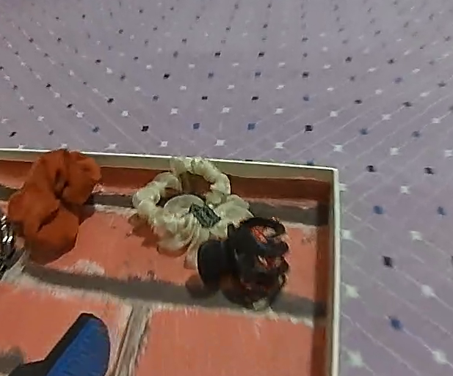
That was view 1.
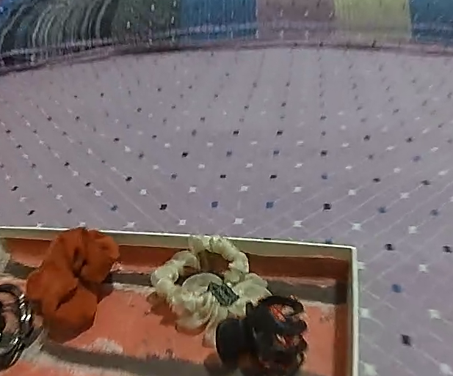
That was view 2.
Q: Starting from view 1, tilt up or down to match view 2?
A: up
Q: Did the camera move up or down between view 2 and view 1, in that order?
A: down
